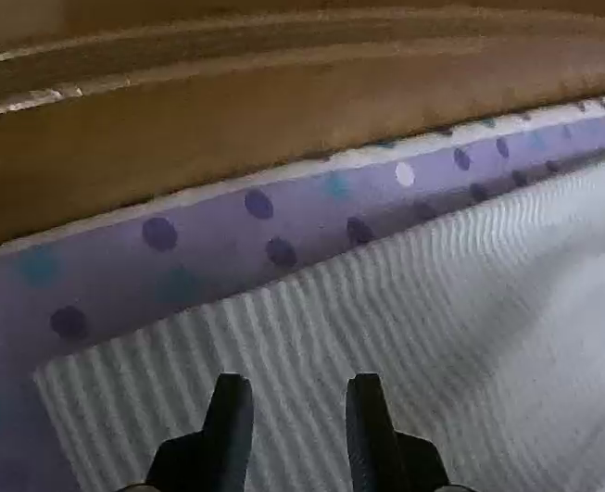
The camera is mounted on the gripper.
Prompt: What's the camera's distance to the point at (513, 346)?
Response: Close to 24.7 centimeters.

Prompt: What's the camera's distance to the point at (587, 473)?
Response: Close to 22.8 centimeters.

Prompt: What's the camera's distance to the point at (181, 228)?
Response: Close to 20.2 centimeters.

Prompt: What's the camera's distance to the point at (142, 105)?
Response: Close to 15.7 centimeters.

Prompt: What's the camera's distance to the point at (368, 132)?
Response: Close to 25.2 centimeters.

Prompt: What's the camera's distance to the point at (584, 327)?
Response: Close to 27.0 centimeters.

